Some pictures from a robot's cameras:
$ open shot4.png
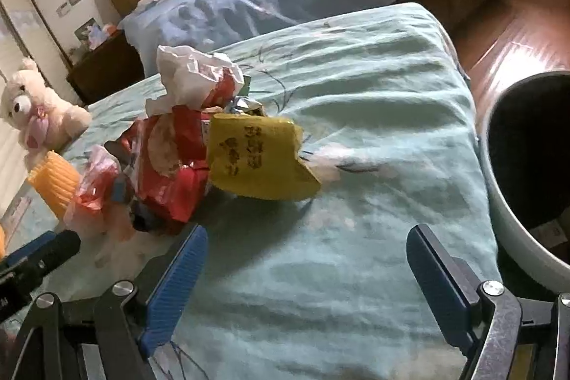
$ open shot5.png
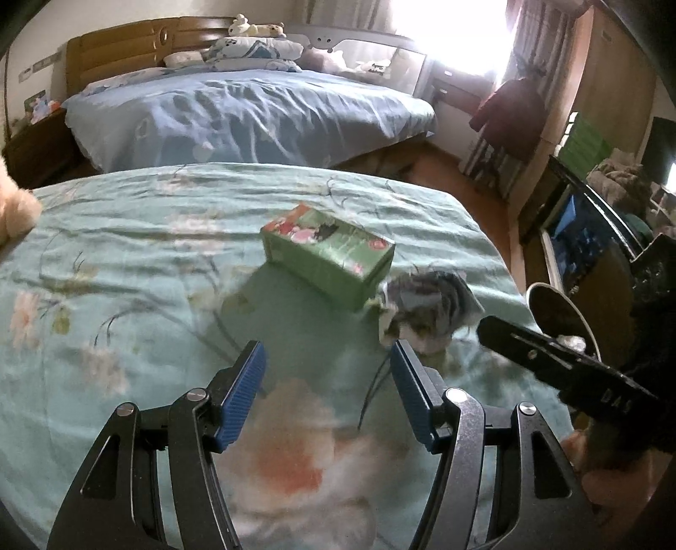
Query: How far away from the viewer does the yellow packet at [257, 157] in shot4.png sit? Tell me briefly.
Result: I'd say 166 mm.
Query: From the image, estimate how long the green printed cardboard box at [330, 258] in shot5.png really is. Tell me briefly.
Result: I'd guess 93 mm.
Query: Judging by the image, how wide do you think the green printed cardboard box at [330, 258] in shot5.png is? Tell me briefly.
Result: Just about 53 mm.
